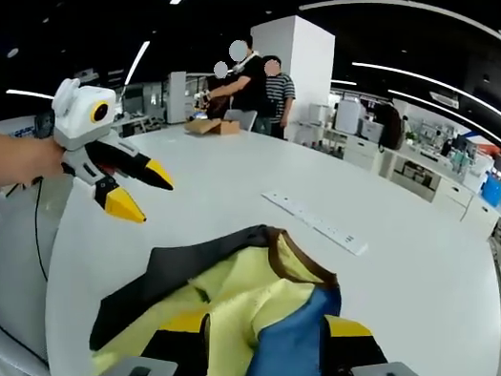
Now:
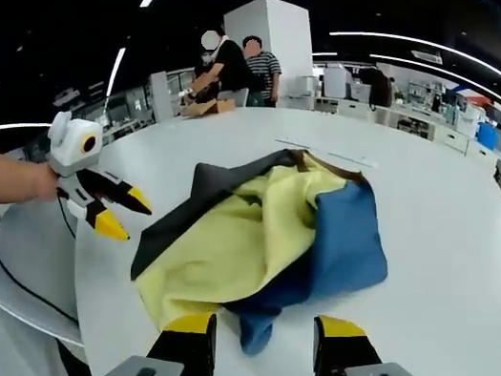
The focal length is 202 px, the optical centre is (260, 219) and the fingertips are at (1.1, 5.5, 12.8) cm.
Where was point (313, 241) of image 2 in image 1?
out of view
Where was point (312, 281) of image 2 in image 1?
out of view
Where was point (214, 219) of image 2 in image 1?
[162, 313]
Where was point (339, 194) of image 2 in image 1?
[292, 319]
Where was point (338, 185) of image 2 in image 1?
[299, 302]
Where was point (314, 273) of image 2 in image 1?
out of view
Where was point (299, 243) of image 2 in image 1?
out of view
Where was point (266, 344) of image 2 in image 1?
out of view
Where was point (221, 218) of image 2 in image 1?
[170, 314]
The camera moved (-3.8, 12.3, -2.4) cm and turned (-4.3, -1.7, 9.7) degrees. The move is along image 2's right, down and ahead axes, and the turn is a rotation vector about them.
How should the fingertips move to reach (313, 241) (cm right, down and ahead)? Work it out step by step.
Same point in image 1: out of view, so can't triangulate
Estimated depth ≈ 19.0 cm
Right of the camera ≈ 5.2 cm
Down from the camera ≈ 2.2 cm
Offset = (right, down, depth) - fingertips = (5.2, 2.2, 19.0) - (1.1, 5.5, 12.8) = (4.1, -3.3, 6.2) cm
Between the fingers? no
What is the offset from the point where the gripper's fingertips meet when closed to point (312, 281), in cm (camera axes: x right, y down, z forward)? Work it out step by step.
Same point in image 1: out of view, so can't triangulate
Estimated depth ≈ 14.7 cm
Right of the camera ≈ 4.0 cm
Down from the camera ≈ 4.7 cm
Offset = (right, down, depth) - fingertips = (4.0, 4.7, 14.7) - (1.1, 5.5, 12.8) = (2.9, -0.8, 1.9) cm
Between the fingers? no
